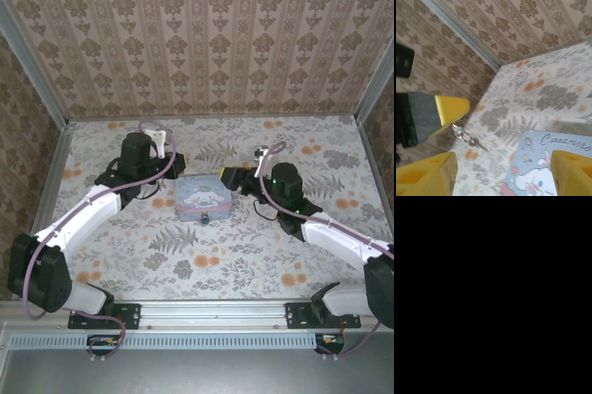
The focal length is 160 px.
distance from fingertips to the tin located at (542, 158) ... 181 mm
